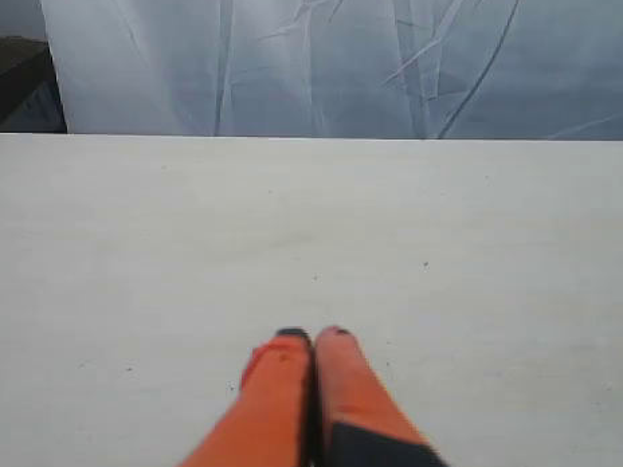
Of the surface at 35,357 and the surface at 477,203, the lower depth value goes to the surface at 35,357.
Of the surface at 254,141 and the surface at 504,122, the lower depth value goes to the surface at 254,141.
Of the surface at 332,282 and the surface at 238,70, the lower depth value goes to the surface at 332,282.
